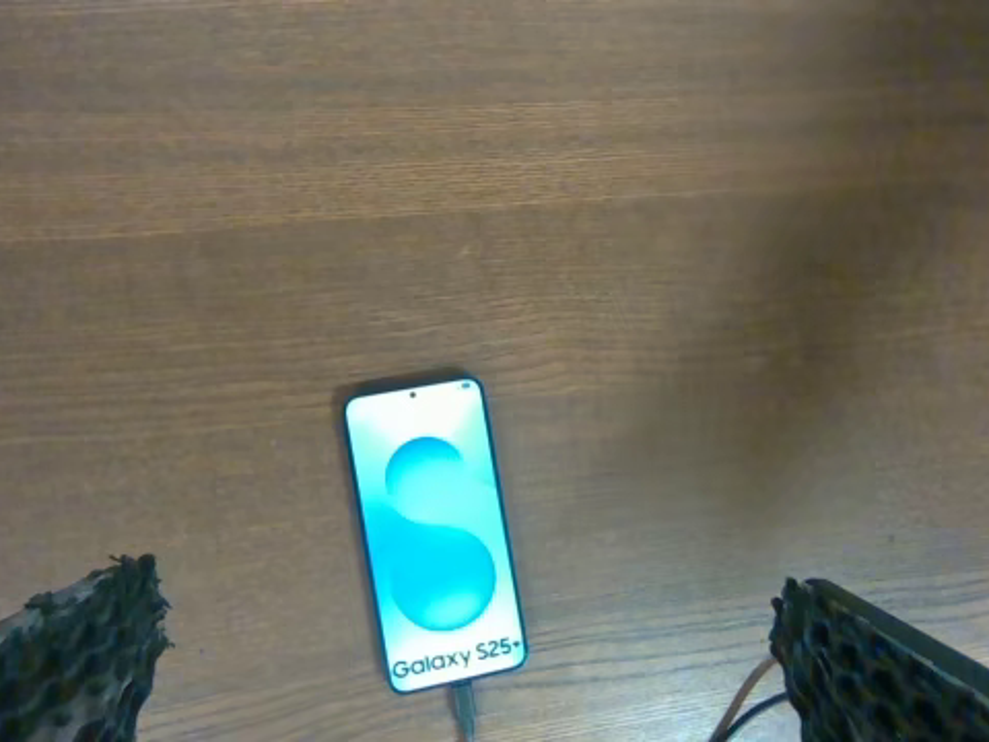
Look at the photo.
(1) I'm wondering whether the phone is less wide than 5cm.
(1) No
(2) Yes
Solution: 1
(2) How long is the phone from one end to the other?
(1) 22.9cm
(2) 15.5cm
Solution: 2
(3) the depth at the phone?
(1) 70.6cm
(2) 35.2cm
Solution: 2
